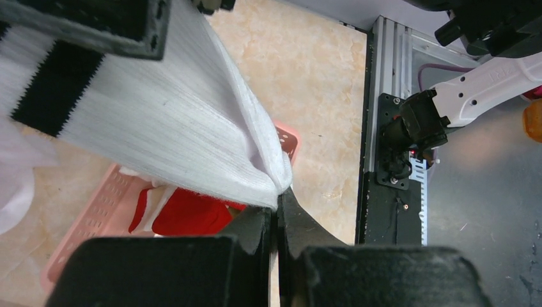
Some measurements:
Of the two, the spot at x=349, y=48 and the point seen at x=160, y=128, which one is farther back? -> spot at x=349, y=48
Compute the depth of the spot at x=380, y=27 in camera coordinates. (Unit: centimeters) -> 64.6
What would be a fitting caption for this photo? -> A gripper holds a white cloth item with a black patch above a pink bin on a pale wooden table.
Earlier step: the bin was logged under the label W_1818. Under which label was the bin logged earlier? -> The bin was logged under the label W_1818.
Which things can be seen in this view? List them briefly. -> White fabric, black gripper, pink bin, red and white items, wooden table, robot arm parts, metal rail
Distance, the spot at x=380, y=27 to the point seen at x=160, y=128 in centimeters? -> 69.6
closer one? the spot at x=379, y=219 / the spot at x=279, y=210 -> spot at x=279, y=210
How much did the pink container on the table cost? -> The photo gives no way to tell what the pink container cost.
